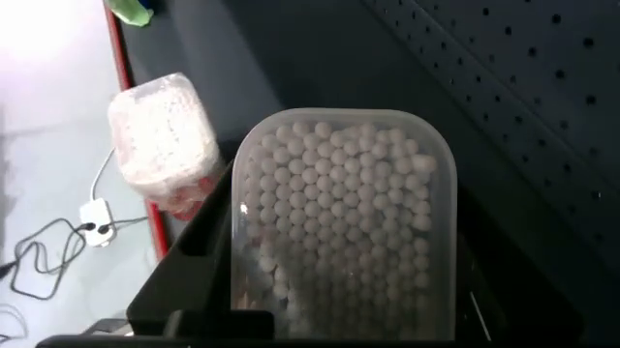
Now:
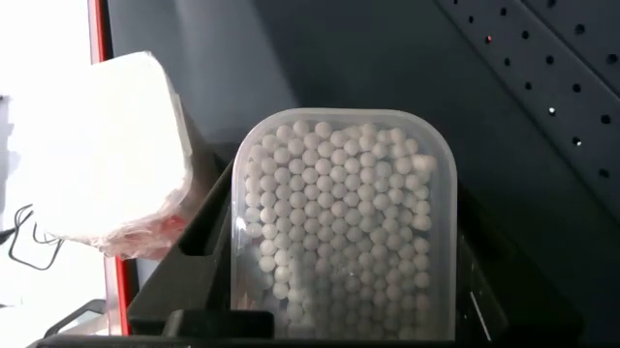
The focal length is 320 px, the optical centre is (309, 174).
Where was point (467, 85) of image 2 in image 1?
[410, 85]
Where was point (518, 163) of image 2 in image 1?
[449, 138]
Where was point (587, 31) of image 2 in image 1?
[476, 40]
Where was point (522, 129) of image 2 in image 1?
[451, 113]
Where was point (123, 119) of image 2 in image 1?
[163, 118]
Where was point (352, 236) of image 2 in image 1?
moved
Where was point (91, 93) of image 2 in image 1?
[139, 103]
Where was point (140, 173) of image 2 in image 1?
[181, 150]
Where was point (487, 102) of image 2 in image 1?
[425, 96]
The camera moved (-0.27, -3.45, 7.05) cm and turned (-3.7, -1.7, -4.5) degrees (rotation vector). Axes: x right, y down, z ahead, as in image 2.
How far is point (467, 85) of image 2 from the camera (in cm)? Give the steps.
Match in image 1: (410, 85)
Lens distortion: small
With the camera's turn undone = (410, 85) rotated by (3.7, 1.7, 4.5) degrees = (430, 70)
Parallax in x = 430 − 467 = -37 px
Pixels from centre = 430 − 309 = 121 px
Depth = (focal length × move right − pixels from centre × move ahead) / parallax = (320 × (-0.27) − 121 × 7.05) / (-37) = (-86.4 − 853.05) / (-37) = -939.45 / (-37) = 25.4 cm
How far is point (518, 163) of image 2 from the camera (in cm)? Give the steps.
Match in image 1: (449, 138)
Lens distortion: small
With the camera's turn undone = (449, 138) rotated by (3.7, 1.7, 4.5) degrees = (465, 128)
Parallax in x = 465 − 518 = -53 px
Pixels from centre = 465 − 309 = 156 px
Depth = (focal length × move right − pixels from centre × move ahead) / parallax = (320 × (-0.27) − 156 × 7.05) / (-53) = (-86.4 − 1099.8) / (-53) = -1186.2 / (-53) = 22.4 cm
